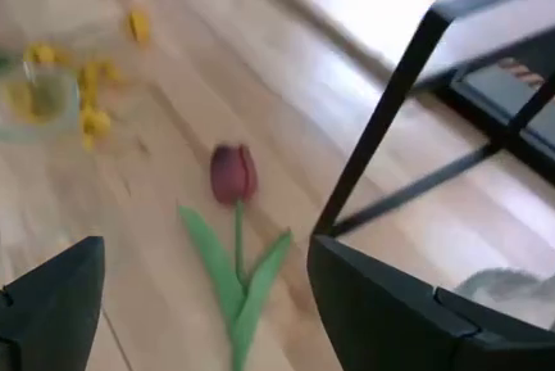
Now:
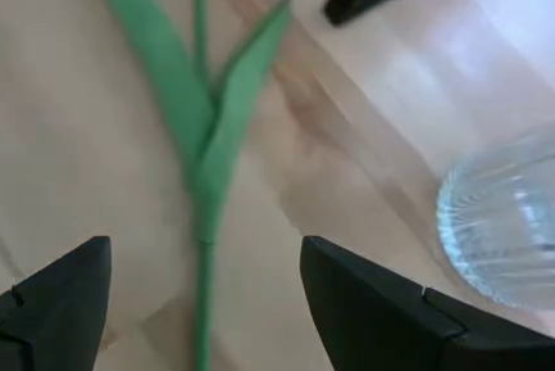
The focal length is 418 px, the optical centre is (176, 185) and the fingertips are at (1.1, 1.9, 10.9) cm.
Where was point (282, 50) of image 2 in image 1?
[285, 261]
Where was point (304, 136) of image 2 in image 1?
[298, 312]
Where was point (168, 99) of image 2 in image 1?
[219, 286]
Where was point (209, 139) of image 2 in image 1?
[241, 309]
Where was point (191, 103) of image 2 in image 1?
[232, 288]
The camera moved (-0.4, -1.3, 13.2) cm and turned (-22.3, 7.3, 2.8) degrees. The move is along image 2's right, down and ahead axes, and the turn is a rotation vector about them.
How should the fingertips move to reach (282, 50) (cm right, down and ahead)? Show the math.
Same point in image 1: (285, 261)
Lens distortion: small
Without the rotation = (285, 261) rotated by (22.3, -7.3, -2.8) degrees = (229, 92)
Shift in x = 229 - 282 = -53 px
Pixels from centre = 229 - 176 = 53 px
Depth = (focal length * move right - pixels from centre * move ahead) / shift = (418 * (-0.4) - 53 * 13.2) / (-53) = (-167.2 - 699.6) / (-53) = -866.8 / (-53) = 16.4 cm
Right of the camera = (x - centre x) * depth / focal length = (282 - 176) * 16.4 / 418 = 4.2 cm
Down from the camera = (y - centre y) * depth / focal length = (50 - 185) * 16.4 / 418 = -5.3 cm
Offset = (right, down, depth) - fingertips = (4.2, -5.3, 16.4) - (1.1, 1.9, 10.9) = (3.1, -7.2, 5.5) cm
Between the fingers? no
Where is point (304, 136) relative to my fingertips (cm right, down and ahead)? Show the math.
Same point in image 1: (298, 312)
Lens distortion: small
Without the rotation = (298, 312) rotated by (22.3, -7.3, -2.8) degrees = (240, 140)
Shift in x = 240 - 304 = -64 px
Pixels from centre = 240 - 176 = 64 px
Depth = (focal length * move right - pixels from centre * move ahead) / shift = (418 * (-0.4) - 64 * 13.2) / (-64) = (-167.2 - 844.8) / (-64) = -1012 / (-64) = 15.8 cm
Right of the camera = (x - centre x) * depth / focal length = (304 - 176) * 15.8 / 418 = 4.8 cm
Down from the camera = (y - centre y) * depth / focal length = (136 - 185) * 15.8 / 418 = -1.9 cm
Offset = (right, down, depth) - fingertips = (4.8, -1.9, 15.8) - (1.1, 1.9, 10.9) = (3.7, -3.8, 4.9) cm
Between the fingers? no
